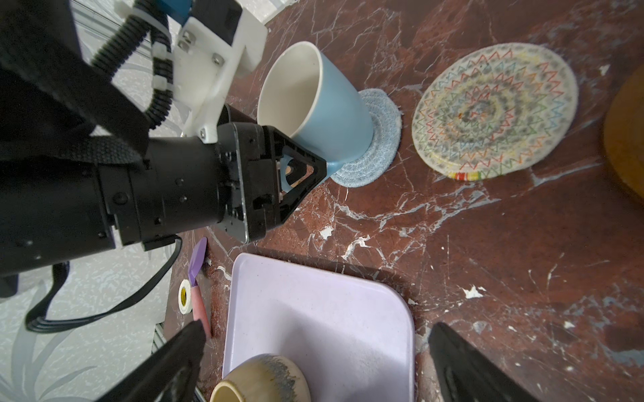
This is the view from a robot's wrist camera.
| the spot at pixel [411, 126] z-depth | 23.2 cm |
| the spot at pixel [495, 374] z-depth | 6.4 cm |
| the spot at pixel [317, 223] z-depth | 30.1 cm |
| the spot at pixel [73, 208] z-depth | 10.0 cm |
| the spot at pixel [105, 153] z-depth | 10.6 cm |
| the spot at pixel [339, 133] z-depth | 20.2 cm |
